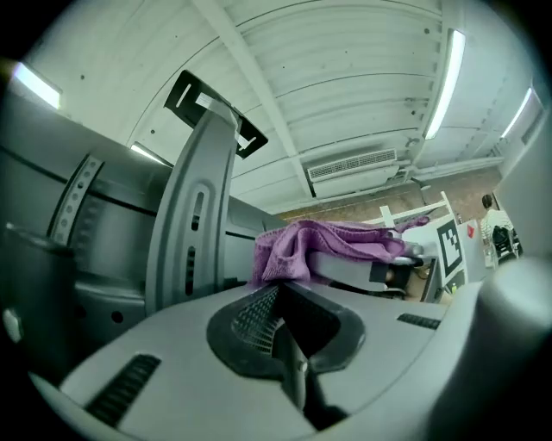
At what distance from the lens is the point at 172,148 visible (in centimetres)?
119.8

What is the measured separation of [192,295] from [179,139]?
5.669 feet

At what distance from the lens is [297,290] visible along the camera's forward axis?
85 millimetres

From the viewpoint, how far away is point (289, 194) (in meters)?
2.582

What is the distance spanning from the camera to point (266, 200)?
268.1cm

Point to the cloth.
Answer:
(323, 248)

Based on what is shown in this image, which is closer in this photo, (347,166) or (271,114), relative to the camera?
(271,114)

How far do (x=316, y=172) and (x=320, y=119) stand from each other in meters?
0.692

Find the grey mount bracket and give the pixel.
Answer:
(194, 215)

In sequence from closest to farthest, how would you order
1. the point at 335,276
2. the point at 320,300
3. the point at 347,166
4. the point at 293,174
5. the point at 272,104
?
the point at 320,300, the point at 335,276, the point at 272,104, the point at 347,166, the point at 293,174

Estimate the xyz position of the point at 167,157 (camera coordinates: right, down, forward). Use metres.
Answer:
(-1.374, -0.772, 1.280)

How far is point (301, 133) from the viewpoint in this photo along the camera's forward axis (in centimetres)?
139.1

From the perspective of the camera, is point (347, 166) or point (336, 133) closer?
point (336, 133)

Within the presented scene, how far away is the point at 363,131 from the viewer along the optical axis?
1351 millimetres

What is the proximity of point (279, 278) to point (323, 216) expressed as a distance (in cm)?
228.4

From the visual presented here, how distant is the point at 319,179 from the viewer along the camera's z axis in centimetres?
184.8

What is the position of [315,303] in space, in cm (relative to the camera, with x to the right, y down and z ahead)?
(2.3, 5.1, 6.7)

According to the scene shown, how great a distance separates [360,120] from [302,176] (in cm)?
117.0

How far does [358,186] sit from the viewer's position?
2.009 m
